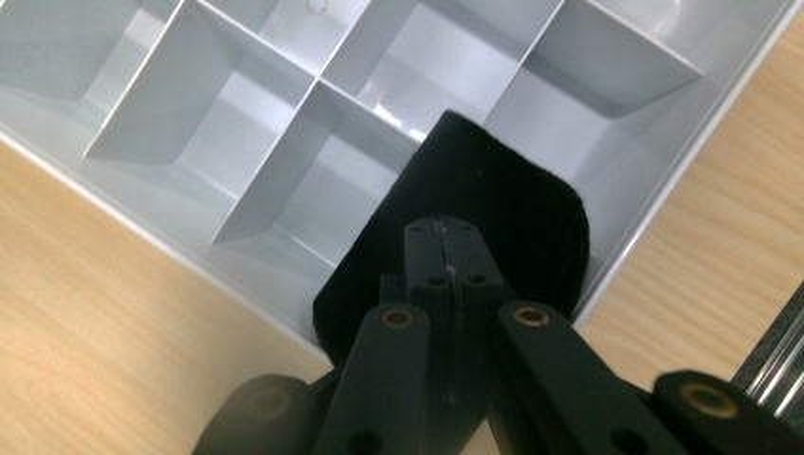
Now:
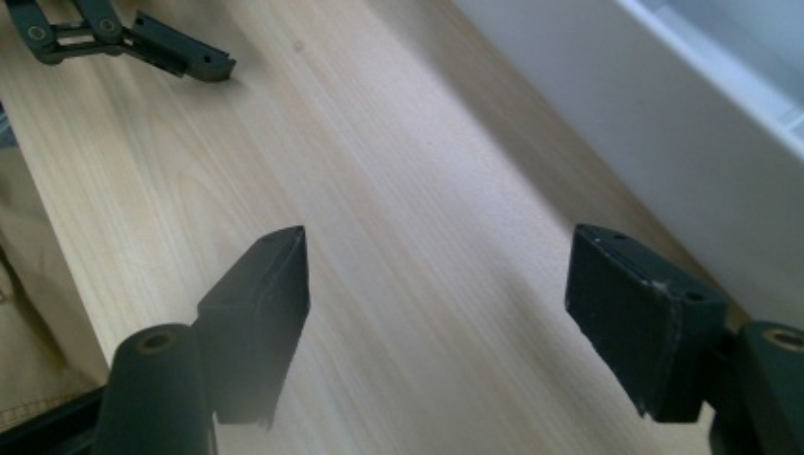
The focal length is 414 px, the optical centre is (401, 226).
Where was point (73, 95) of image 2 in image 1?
out of view
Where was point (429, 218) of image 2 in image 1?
[126, 275]
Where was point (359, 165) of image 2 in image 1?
[61, 250]
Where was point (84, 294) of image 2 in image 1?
out of view
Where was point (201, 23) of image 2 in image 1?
out of view
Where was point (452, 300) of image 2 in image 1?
[160, 326]
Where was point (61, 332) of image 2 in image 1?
out of view
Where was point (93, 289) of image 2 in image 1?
out of view
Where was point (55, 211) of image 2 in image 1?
out of view
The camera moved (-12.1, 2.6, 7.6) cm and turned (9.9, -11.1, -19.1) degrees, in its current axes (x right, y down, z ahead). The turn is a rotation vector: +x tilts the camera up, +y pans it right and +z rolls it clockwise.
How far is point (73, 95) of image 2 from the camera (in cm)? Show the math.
In image 1: out of view, so can't triangulate
Depth by eye ≈ 21.8 cm
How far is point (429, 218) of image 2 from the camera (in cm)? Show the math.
In image 1: (126, 275)
Lens distortion: small
With the camera's turn undone = (126, 275) rotated by (-9.9, 11.1, 19.1) degrees = (213, 266)
Parallax in x = 213 - 429 = -216 px
Pixels from centre = 213 - 401 = -188 px
Depth = (focal length · move right - pixels from centre · move ahead) / parallax = (414 · (-12.1) - (-188) · 7.6) / (-216) = (-5009.4 - (-1428.8)) / (-216) = -3580.6 / (-216) = 16.6 cm
